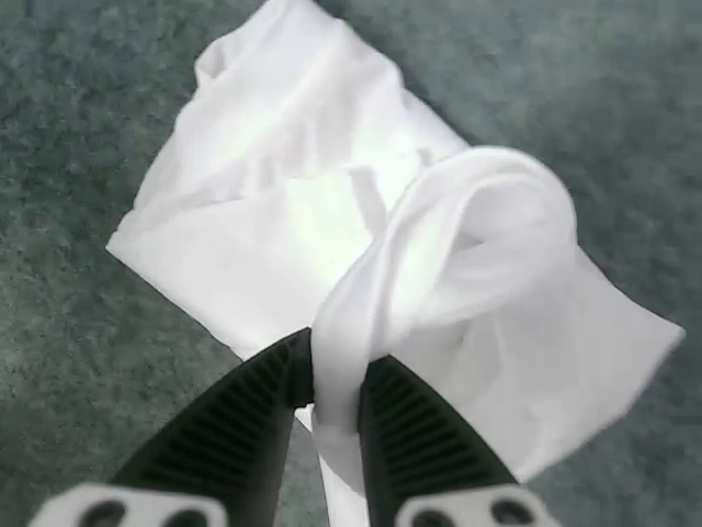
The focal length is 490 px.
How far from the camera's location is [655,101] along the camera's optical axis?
190 mm

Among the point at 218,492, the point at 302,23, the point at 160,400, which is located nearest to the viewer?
the point at 218,492

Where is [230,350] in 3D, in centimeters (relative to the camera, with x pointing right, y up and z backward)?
(-5.2, -3.5, -19.8)

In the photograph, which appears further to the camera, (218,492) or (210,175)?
(210,175)

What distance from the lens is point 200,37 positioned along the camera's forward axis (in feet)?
0.59

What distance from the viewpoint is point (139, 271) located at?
0.633 ft

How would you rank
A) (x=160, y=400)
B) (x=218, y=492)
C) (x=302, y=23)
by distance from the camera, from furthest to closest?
(x=160, y=400)
(x=302, y=23)
(x=218, y=492)

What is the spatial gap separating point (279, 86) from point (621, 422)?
194 mm

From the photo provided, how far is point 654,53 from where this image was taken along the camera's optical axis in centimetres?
18.7

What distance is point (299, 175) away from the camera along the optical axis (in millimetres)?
177

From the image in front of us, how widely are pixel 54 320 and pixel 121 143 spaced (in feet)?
0.25

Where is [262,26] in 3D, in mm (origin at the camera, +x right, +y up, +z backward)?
(-36, 85, -178)

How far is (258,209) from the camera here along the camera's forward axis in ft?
0.58

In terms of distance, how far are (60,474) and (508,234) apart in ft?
0.67

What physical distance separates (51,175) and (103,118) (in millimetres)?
30

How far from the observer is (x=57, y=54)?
0.594 ft

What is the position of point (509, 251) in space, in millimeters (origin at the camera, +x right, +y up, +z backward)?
(47, 4, -157)

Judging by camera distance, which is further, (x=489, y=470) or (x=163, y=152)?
(x=163, y=152)

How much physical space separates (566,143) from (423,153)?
5.8 cm

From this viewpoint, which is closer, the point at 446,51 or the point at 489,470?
the point at 489,470

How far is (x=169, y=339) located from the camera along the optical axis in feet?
0.65

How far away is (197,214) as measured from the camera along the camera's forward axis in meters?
0.18

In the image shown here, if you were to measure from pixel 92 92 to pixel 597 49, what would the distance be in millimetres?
189
